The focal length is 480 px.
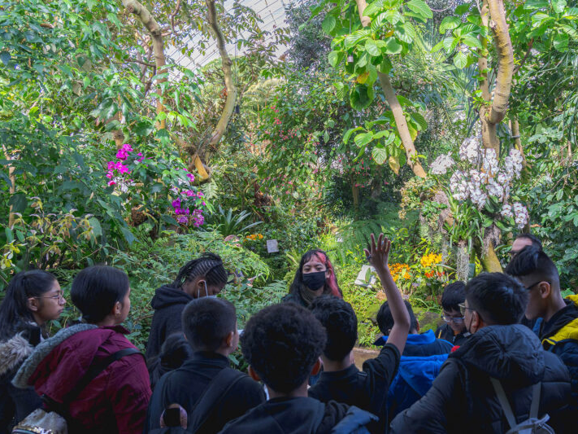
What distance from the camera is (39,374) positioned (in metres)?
1.65

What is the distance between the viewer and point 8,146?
3.49 meters

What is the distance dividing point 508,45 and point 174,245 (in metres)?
3.33

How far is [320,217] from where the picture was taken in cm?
1010

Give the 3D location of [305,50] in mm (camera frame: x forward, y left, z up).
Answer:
(13037, -440, 4524)

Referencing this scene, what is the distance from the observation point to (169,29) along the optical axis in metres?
7.16

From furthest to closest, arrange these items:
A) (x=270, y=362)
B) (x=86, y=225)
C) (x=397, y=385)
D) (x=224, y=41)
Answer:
(x=224, y=41) > (x=86, y=225) > (x=397, y=385) > (x=270, y=362)

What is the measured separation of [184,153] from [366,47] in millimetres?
3848

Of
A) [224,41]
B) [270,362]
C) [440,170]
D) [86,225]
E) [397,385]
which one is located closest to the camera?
[270,362]

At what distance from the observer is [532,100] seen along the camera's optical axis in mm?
5701

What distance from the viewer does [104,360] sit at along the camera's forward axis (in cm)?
163

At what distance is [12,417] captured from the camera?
6.39 ft

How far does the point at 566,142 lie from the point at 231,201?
5.86 meters

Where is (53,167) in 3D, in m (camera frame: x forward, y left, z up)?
(3.51, 1.75, 0.37)

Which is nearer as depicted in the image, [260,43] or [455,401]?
[455,401]

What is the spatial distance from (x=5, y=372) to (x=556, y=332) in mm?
2259

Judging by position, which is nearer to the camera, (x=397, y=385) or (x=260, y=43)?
(x=397, y=385)

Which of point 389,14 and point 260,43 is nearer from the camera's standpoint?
point 389,14

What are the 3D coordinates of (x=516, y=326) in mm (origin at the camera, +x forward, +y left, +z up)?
(1597, -752, -360)

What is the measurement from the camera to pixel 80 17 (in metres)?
3.95

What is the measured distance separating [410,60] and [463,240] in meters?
4.10

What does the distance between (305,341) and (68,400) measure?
2.89ft

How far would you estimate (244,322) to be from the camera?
3698 mm
